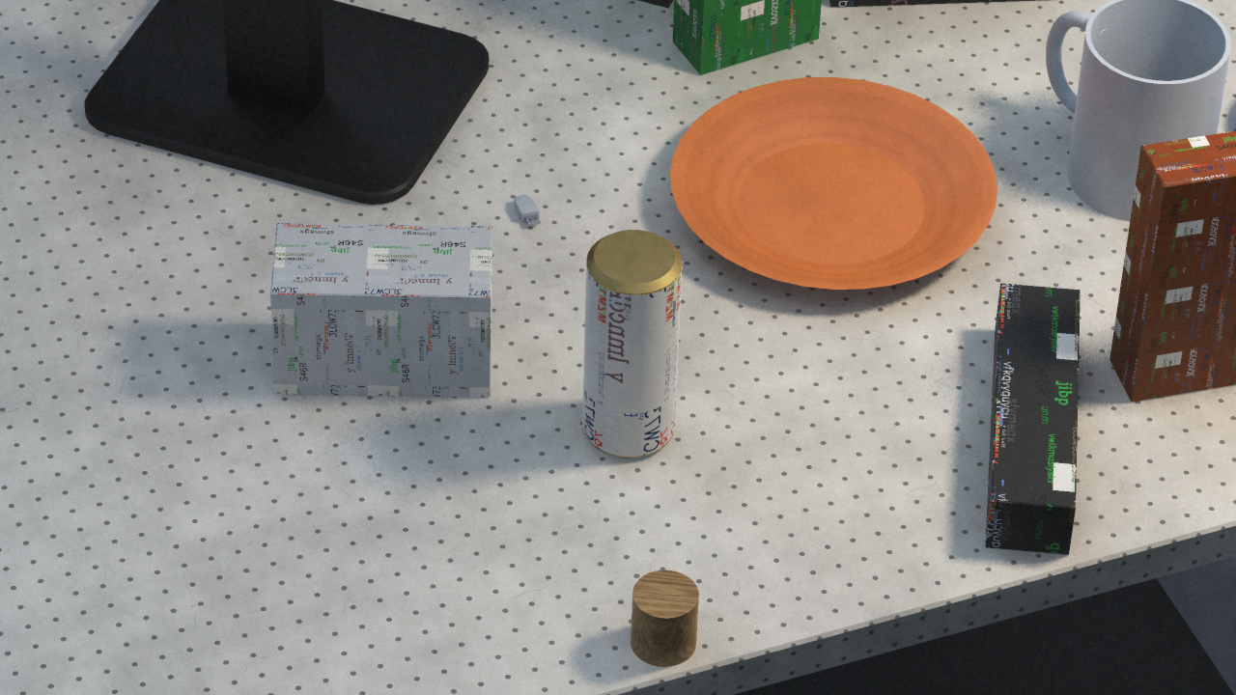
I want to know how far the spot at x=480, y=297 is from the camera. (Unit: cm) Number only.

227

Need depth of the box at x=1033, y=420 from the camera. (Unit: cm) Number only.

227

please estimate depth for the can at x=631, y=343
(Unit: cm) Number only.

223

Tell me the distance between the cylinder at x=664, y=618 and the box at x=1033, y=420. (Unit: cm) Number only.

26

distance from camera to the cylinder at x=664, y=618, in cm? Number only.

215

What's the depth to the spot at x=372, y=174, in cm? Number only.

246

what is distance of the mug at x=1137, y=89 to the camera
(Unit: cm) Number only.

239

